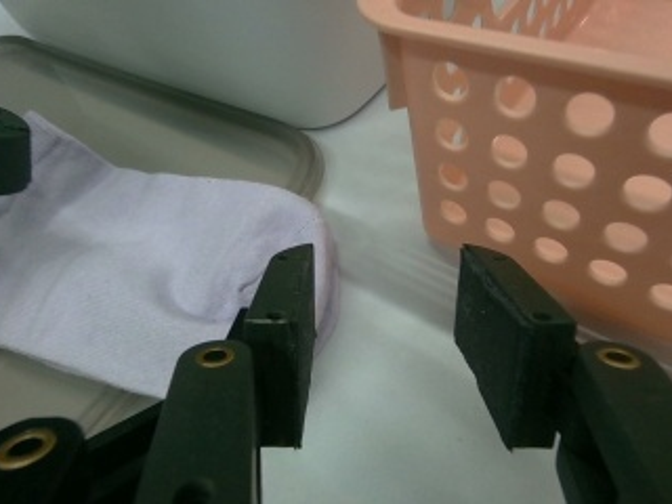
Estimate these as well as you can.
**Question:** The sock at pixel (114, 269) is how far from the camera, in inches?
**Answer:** Depth: 6.3 in.

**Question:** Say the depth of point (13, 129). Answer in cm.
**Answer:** I'd say 14.4 cm.

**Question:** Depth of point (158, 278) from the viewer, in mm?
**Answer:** Looks like 156 mm.

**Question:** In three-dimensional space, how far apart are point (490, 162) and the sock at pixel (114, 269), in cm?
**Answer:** They're about 12.8 cm apart.

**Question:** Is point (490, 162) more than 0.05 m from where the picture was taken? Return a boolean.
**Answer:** true

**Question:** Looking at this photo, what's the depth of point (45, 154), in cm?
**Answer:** It's roughly 18.7 cm from the lens.

